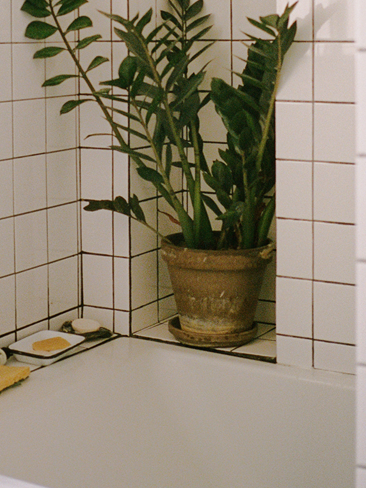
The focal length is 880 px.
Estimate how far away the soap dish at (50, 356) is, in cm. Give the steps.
Endpoints: (20, 361), (79, 334)
Actual span: about 15.4 cm
Span in pixels = sqrt((79 - 20)^2 + (361 - 334)^2) = 65 px
Distance = focal length * actual span / span in pixels = 880 * 15.4 / 65 = 208.5 cm
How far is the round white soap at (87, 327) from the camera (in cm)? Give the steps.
Endpoints: (71, 325), (100, 325)
Actual span: about 7.5 cm
Span in pixels = 100 - 71 = 29 px
Distance = focal length * actual span / span in pixels = 880 * 7.5 / 29 = 227.6 cm
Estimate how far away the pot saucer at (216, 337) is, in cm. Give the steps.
Endpoints: (168, 327), (256, 336)
Actual span: about 21.9 cm
Span in pixels = sqrt((256 - 168)^2 + (336 - 327)^2) = 88 px
Distance = focal length * actual span / span in pixels = 880 * 21.9 / 88 = 219.0 cm
